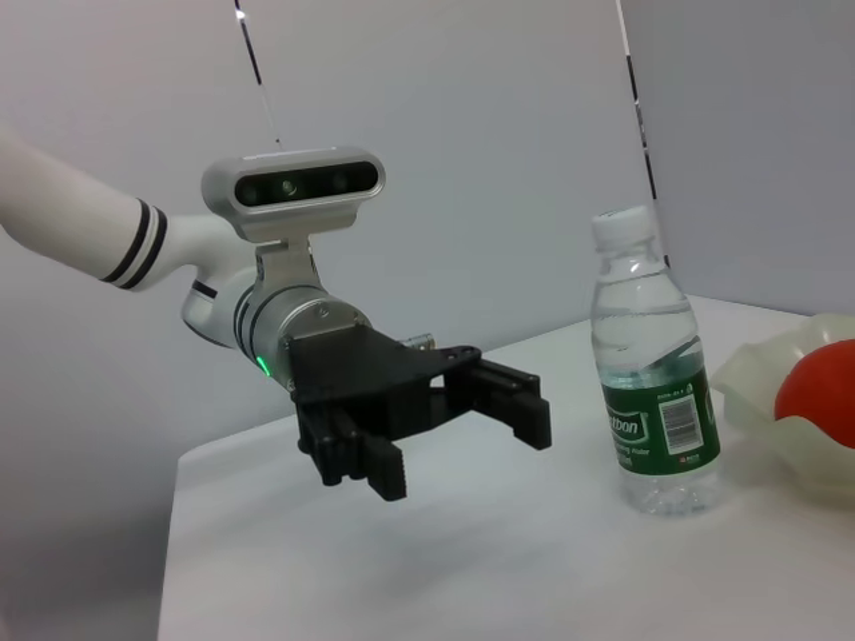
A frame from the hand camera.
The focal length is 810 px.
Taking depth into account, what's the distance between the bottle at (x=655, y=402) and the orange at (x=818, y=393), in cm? 9.7
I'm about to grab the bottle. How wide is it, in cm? 5.9
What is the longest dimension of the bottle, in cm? 17.7
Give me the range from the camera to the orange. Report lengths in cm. 46.6
